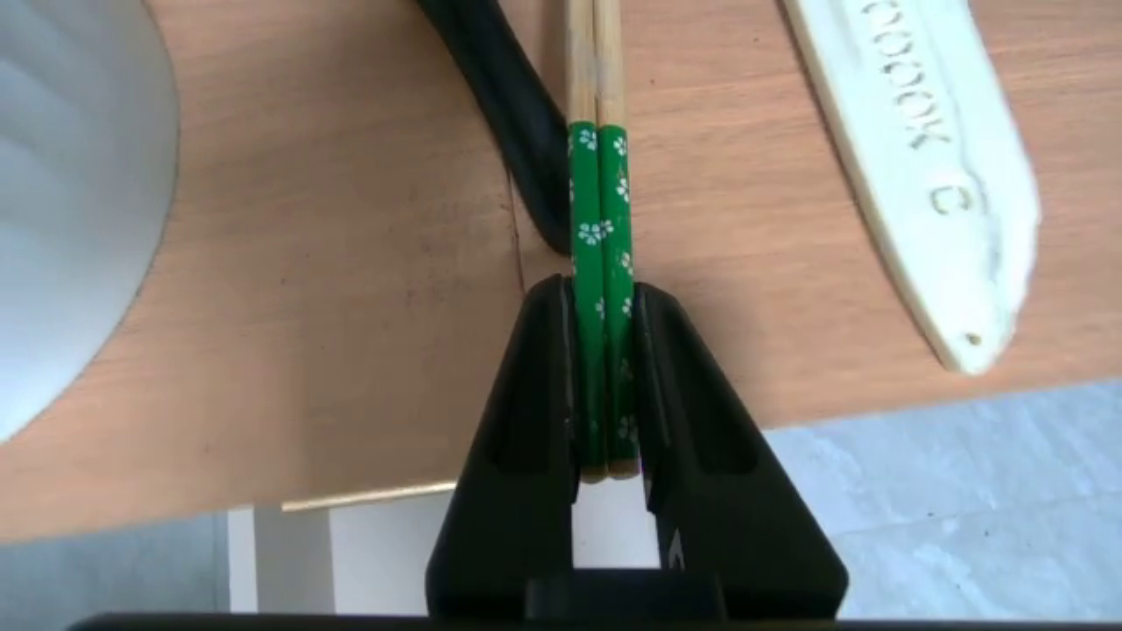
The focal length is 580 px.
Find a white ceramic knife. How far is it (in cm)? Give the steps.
Pixel: (921, 167)
Opposite edges: (856, 197), (1020, 133)
Apparent size = sqrt((1020 - 856)^2 + (197 - 133)^2) = 176 px
True size: about 4.4 cm
Depth = focal length * true size / apparent size = 580 * 4.4 / 176 = 14.5 cm
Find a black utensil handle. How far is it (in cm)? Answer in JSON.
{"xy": [500, 114], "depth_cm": 15.4}
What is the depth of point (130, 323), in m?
0.152
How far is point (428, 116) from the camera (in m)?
0.161
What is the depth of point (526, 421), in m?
0.090
